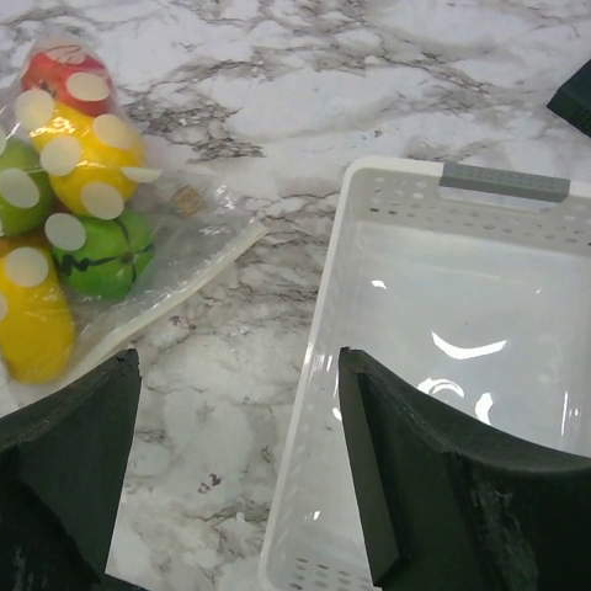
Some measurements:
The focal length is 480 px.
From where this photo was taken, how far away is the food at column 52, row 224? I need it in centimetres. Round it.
around 35 cm

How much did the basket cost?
I can't tell the basket's price from the photo.

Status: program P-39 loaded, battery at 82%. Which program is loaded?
Program P-39 is loaded.

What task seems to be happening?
The gripper may be about to move the bag of colourful items into the basket, though it isn't holding anything yet.

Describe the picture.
A dark two-fingered gripper is over a marbled surface, with a clear bag of colourful fruit- and vegetable-like items on the left and an empty white basket on the right.

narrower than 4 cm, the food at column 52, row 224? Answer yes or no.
no

